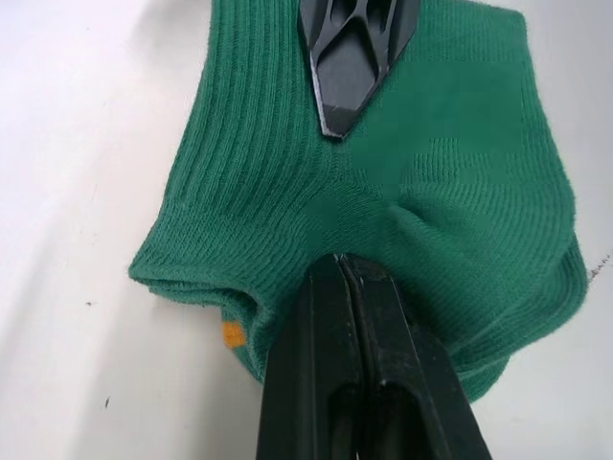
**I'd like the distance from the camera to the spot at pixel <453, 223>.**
8.2cm

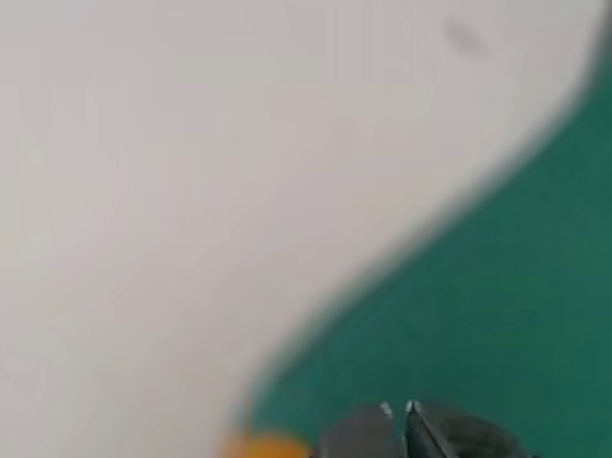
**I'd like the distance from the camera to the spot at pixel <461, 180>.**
16.6cm

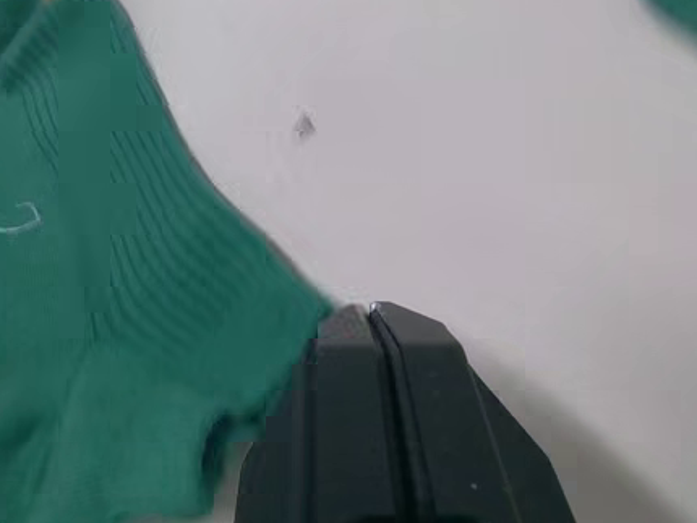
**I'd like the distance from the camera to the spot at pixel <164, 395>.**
13.4cm

